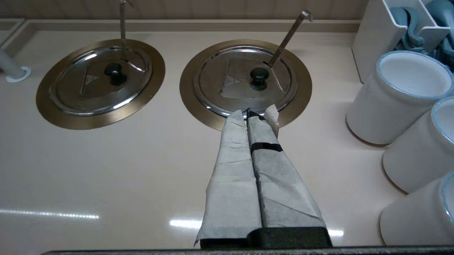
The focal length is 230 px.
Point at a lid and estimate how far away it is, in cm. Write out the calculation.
Location: (100, 78)
Edge pixels: (38, 108), (162, 60)
Size in pixels = √((162 - 38)² + (108 - 60)²) = 133 px
Physical size ≈ 28.5 cm
Distance from the camera = focal length · physical size / size in pixels = 230 · 28.5 / 133 = 49.3 cm
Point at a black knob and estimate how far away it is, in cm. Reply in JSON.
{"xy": [112, 71], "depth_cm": 51.1}
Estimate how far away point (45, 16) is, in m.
0.64
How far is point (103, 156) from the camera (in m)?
0.41
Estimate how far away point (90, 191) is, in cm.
37.9
